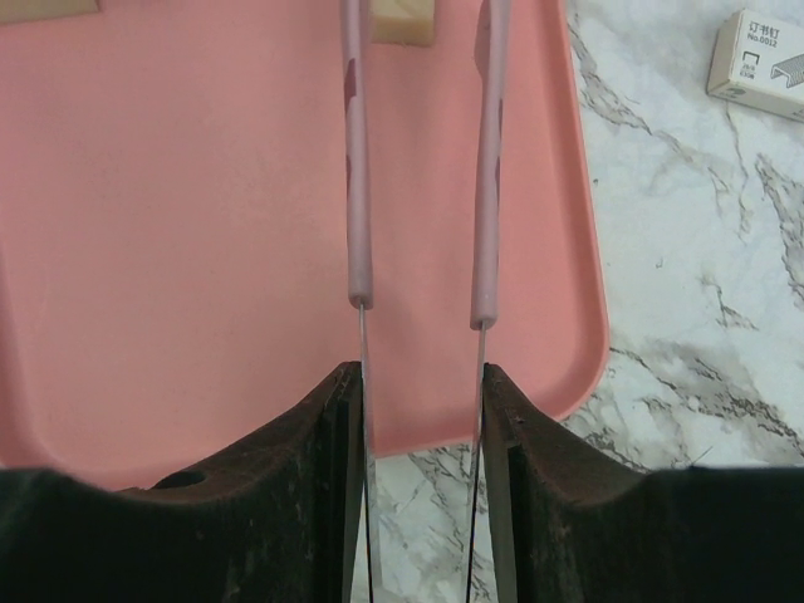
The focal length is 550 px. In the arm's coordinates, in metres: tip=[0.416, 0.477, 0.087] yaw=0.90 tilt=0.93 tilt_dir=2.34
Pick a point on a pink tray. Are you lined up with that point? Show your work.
Pink tray: pixel (138, 122)
Going straight down, the gripper lands at: (403, 361)
Error right in the image ≈ -0.096 m
Error up in the image ≈ 0.087 m
Image right, in the arm's axes = (cos(yaw), sin(yaw)) = (cos(0.90), sin(0.90)) = (0.622, 0.783)
Image up, in the arm's axes = (-sin(yaw), cos(yaw)) = (-0.783, 0.622)
Move = error right · image right + error up · image up = -0.096 · (0.622, 0.783) + 0.087 · (-0.783, 0.622) = (-0.128, -0.021) m
Goal = tip + move = (0.416, 0.477) + (-0.128, -0.021) = (0.288, 0.456) m
Distance to move = √((-0.128)² + (-0.021)²) = 0.130 m
Lined up (within 0.02 m)? 0.130 ≥ 0.02, so no
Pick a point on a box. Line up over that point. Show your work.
Box: pixel (782, 69)
Going straight down, the gripper lands at: (403, 361)
Error right in the image ≈ 0.152 m
Error up in the image ≈ 0.117 m
Image right, in the arm's axes = (cos(yaw), sin(yaw)) = (cos(0.90), sin(0.90)) = (0.622, 0.783)
Image up, in the arm's axes = (-sin(yaw), cos(yaw)) = (-0.783, 0.622)
Move = error right · image right + error up · image up = 0.152 · (0.622, 0.783) + 0.117 · (-0.783, 0.622) = (0.003, 0.192) m
Goal = tip + move = (0.416, 0.477) + (0.003, 0.192) = (0.419, 0.669) m
Distance to move = √(0.003² + 0.192²) = 0.192 m
Lined up to begin with (within 0.02 m)? 0.192 ≥ 0.02, so no
